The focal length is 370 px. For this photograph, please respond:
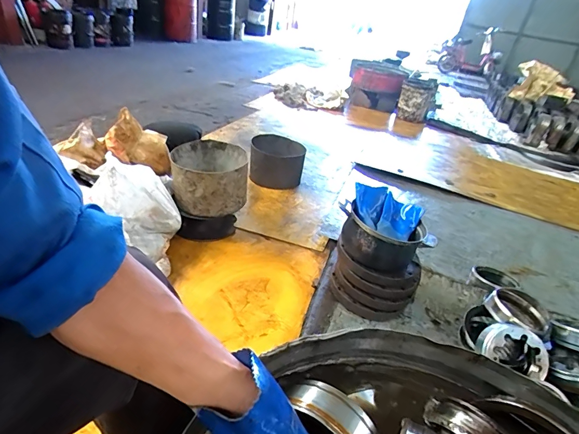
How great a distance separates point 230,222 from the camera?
1.524 meters

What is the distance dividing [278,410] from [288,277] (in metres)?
0.925

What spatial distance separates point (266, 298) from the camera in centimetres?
117.4

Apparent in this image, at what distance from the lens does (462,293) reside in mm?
1234

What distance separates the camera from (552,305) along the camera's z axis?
1.319 m

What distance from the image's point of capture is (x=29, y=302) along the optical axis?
307 millimetres

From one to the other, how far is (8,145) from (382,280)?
970mm

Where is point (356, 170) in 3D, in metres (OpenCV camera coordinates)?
(0.388, -0.269, 2.119)

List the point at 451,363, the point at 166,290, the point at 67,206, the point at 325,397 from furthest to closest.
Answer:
1. the point at 451,363
2. the point at 325,397
3. the point at 166,290
4. the point at 67,206

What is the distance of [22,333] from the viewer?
0.365m

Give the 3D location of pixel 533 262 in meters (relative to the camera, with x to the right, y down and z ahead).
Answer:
(1.031, 0.192, 1.547)

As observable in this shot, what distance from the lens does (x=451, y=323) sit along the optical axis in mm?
1162

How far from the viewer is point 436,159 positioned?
2.421 meters

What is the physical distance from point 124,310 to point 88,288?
42 millimetres

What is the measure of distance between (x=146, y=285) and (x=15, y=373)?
0.155 meters

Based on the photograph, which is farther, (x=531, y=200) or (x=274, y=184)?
(x=531, y=200)

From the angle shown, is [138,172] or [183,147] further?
[183,147]

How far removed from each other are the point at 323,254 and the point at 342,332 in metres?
0.892

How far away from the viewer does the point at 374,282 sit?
1.076m

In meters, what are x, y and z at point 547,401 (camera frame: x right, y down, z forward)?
(0.339, 0.242, 0.481)

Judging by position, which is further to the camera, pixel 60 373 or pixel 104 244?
pixel 60 373

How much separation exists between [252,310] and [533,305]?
85.2cm

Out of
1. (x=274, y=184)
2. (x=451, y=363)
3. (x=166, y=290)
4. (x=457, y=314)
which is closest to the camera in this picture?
(x=166, y=290)
